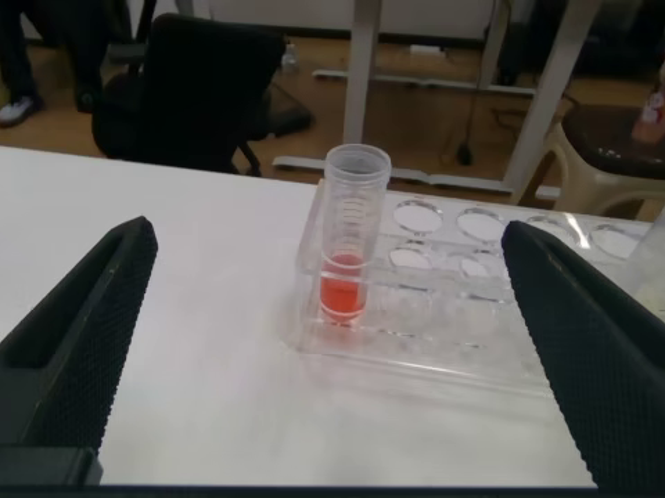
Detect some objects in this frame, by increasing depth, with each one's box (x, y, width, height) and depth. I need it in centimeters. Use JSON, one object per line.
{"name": "clear beaker", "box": [320, 144, 71, 180], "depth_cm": 20.8}
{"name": "clear plastic box", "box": [287, 181, 361, 215], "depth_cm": 27.1}
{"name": "black office chair", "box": [93, 12, 192, 164], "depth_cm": 87.1}

